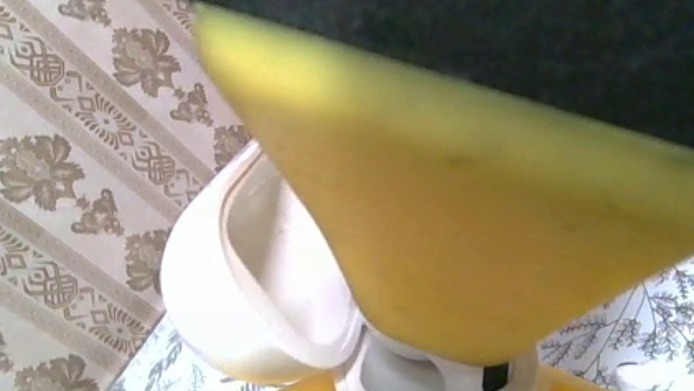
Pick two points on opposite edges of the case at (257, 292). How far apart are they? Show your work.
Actual size ~ 2.0 cm
Edges: (191, 201), (317, 373)
Apparent size = sqrt((317 - 191)**2 + (373 - 201)**2) = 213 px
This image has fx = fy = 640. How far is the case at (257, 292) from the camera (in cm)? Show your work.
Distance from the camera = focal length * actual size / apparent size = 640 * 2.0 / 213 = 6.0 cm
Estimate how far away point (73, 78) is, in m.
0.58
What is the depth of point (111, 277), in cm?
59.9
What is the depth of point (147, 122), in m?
0.62
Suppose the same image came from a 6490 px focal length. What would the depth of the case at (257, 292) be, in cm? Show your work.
Distance from the camera = focal length * actual size / apparent size = 6490 * 2.0 / 213 = 60.9 cm
